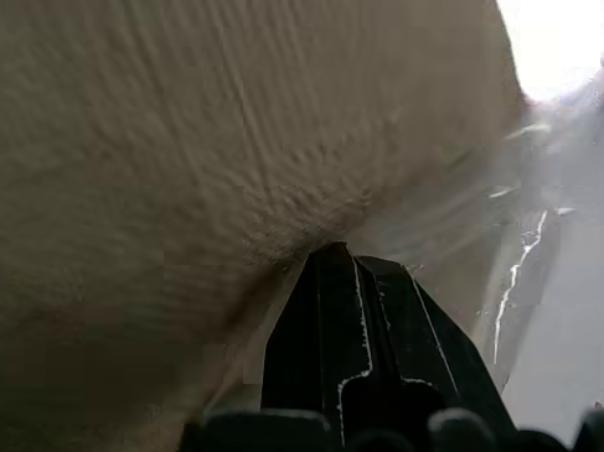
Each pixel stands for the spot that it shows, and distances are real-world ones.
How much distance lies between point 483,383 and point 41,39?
8.2 centimetres

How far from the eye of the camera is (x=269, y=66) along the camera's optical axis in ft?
0.236

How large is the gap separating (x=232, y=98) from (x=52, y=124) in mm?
31

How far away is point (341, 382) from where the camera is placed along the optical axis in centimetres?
6.4

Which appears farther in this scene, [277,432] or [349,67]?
[349,67]

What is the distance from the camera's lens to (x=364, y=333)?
70mm

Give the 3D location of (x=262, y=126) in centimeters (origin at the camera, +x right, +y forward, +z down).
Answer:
(-0.6, 7.3, -1.4)

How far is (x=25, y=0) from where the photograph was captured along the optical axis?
0.249ft

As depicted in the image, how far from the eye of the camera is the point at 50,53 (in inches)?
3.07

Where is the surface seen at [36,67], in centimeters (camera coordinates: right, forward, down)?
(-4.1, 7.8, -2.5)

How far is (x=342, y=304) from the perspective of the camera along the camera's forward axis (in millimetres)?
73

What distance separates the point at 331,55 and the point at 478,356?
0.169ft

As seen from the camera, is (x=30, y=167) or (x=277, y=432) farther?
(x=30, y=167)

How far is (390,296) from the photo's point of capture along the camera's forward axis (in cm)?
7.6

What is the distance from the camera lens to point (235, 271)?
0.079 meters

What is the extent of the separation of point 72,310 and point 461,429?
0.063 metres

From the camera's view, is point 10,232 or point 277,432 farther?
point 10,232

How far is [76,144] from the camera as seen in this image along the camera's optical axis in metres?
0.080

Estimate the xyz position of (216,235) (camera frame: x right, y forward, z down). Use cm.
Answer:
(-1.3, 7.4, 0.2)
